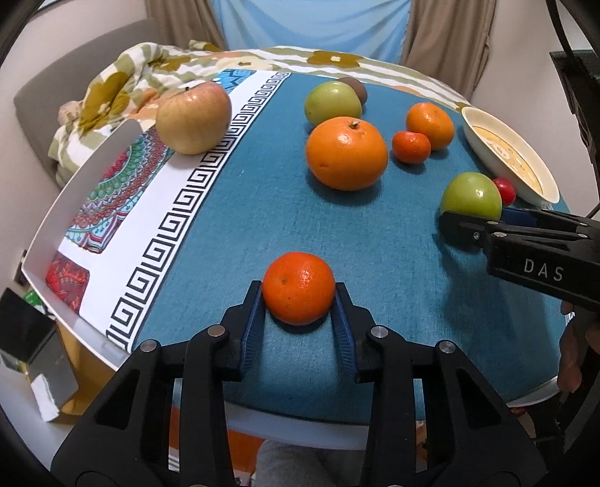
### camera to the spot at pixel <111, 175> distance pls
around 172 millimetres

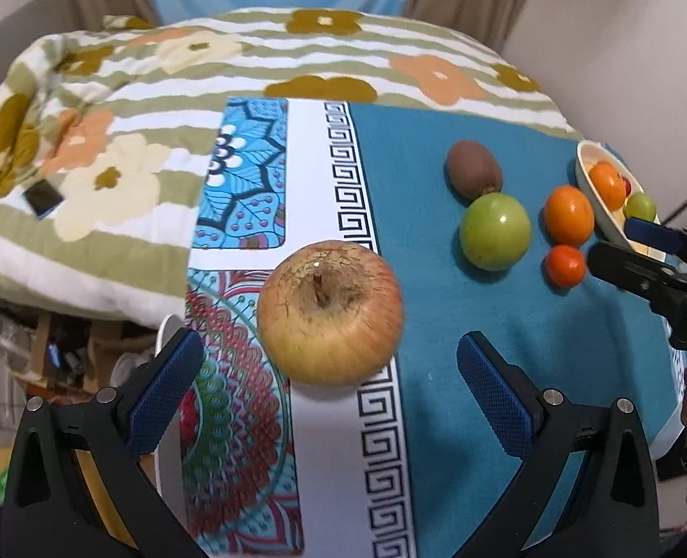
### camera to the spot at pixel <438, 348> distance pls
around 185 millimetres

